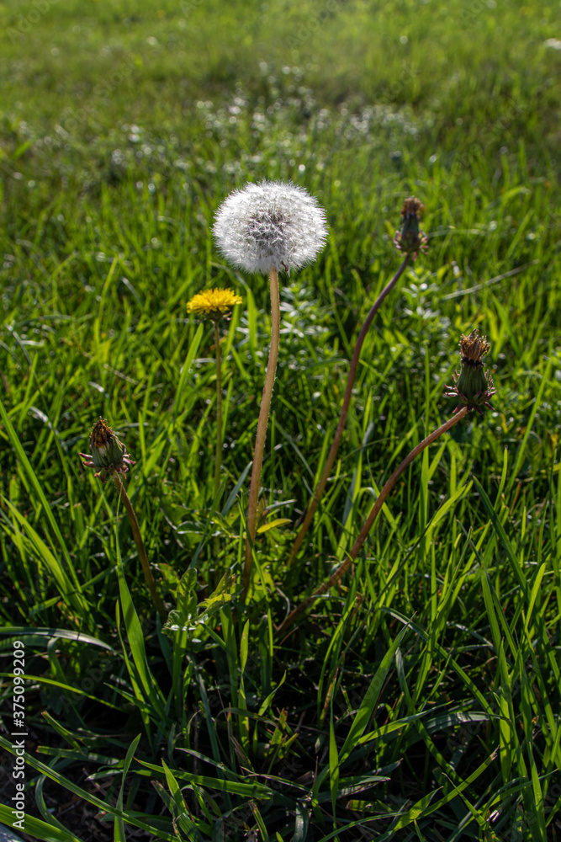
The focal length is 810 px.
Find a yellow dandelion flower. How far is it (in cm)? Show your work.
Location: (214, 303)
Endpoints: (187, 307), (241, 299)
Span in the image = √((241 - 187)² + (307 - 299)²) = 55 px
Physical span ≈ 2.7 cm
Depth = focal length · physical span / span in the image = 810 · 2.7 / 55 = 39.8 cm
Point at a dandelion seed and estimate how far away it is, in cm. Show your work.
Location: (270, 227)
Endpoints: (213, 228), (325, 226)
Span in the image = √((325 - 213)² + (228 - 226)²) = 112 px
Physical span ≈ 4.6 cm
Depth = focal length · physical span / span in the image = 810 · 4.6 / 112 = 33.3 cm
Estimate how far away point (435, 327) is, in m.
0.533
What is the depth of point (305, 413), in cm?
48.5
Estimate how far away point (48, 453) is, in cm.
47.2
